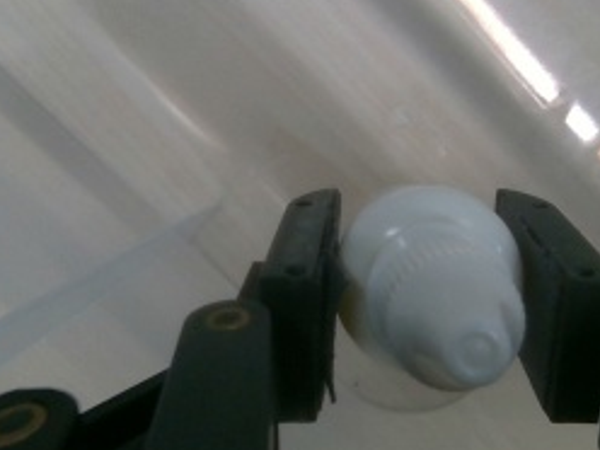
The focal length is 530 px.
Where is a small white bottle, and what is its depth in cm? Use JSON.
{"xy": [431, 284], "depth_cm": 7.2}
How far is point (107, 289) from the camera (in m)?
0.160
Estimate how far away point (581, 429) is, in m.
0.163
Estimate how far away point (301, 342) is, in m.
0.075
